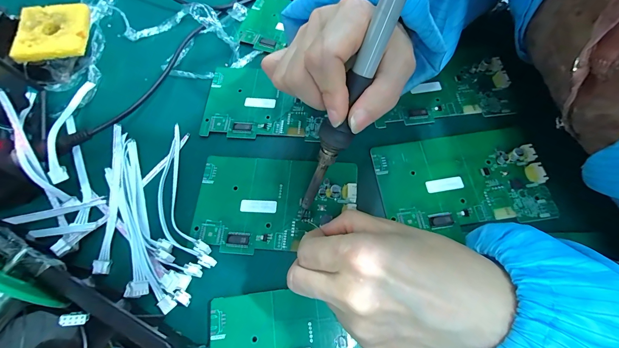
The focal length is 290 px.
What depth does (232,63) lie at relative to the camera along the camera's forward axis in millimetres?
312

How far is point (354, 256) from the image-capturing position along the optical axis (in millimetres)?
147

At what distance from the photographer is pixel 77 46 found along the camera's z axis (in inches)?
11.40

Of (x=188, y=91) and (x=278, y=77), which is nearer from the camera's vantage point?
(x=278, y=77)

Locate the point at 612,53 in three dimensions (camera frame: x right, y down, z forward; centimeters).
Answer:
(15.2, -6.1, 14.7)

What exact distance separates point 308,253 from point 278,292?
0.063 meters

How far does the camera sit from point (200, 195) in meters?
0.250

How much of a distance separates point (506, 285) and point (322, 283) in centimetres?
9.0

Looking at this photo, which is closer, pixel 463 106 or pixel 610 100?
pixel 610 100

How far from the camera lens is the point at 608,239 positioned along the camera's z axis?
20.6 centimetres

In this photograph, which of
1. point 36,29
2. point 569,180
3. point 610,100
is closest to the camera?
point 610,100

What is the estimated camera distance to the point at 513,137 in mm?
257

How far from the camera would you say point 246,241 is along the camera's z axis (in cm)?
23.0

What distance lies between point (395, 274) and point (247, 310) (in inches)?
4.62

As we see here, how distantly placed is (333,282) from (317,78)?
0.110 metres

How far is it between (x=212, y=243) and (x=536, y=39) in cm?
28.3

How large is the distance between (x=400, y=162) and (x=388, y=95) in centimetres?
9.5

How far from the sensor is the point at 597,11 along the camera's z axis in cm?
16.4

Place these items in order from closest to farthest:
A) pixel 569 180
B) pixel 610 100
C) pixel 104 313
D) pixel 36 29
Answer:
pixel 610 100 → pixel 104 313 → pixel 569 180 → pixel 36 29

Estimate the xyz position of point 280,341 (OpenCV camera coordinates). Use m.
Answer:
(-0.019, 0.114, 0.199)

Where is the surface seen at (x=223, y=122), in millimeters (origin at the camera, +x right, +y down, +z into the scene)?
(-82, -49, 280)

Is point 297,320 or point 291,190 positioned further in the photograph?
point 291,190

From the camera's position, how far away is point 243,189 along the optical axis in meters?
0.249
